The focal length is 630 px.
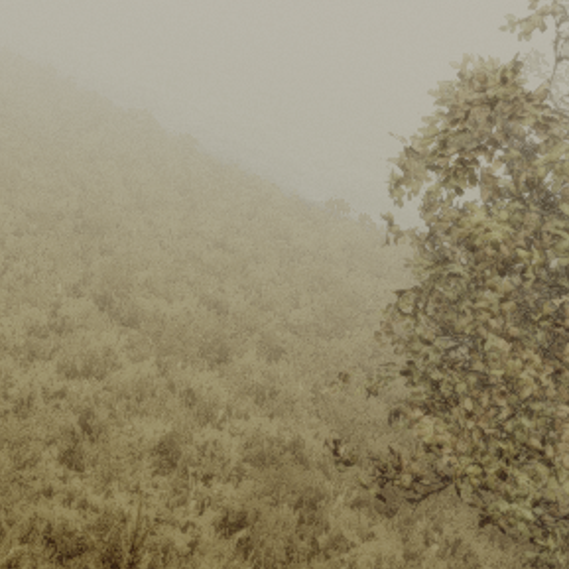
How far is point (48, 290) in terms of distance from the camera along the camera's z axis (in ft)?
29.2

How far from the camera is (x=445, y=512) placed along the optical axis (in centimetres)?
747

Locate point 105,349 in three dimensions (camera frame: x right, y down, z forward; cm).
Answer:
(-237, 82, 815)

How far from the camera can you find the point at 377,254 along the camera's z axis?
13.7 m

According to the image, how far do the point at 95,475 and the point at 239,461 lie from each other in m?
1.68

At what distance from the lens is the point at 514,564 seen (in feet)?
23.9

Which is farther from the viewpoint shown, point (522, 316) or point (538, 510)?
point (538, 510)

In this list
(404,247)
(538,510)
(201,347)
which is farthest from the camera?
(404,247)

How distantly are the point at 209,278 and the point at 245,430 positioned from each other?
12.1 feet

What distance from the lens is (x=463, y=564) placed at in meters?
7.12

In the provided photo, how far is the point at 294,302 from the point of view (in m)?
10.8

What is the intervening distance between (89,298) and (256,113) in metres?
21.9

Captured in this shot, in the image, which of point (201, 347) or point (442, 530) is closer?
point (442, 530)

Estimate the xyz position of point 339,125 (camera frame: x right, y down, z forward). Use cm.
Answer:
(284, -867, 3352)

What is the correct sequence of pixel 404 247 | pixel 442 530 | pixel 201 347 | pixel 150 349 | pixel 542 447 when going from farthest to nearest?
pixel 404 247, pixel 201 347, pixel 150 349, pixel 442 530, pixel 542 447

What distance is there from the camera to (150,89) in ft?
89.4

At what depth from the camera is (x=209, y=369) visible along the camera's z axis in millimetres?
8773

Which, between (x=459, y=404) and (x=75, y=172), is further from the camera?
(x=75, y=172)

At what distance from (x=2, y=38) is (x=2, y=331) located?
87.8ft

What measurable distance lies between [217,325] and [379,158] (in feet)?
65.7
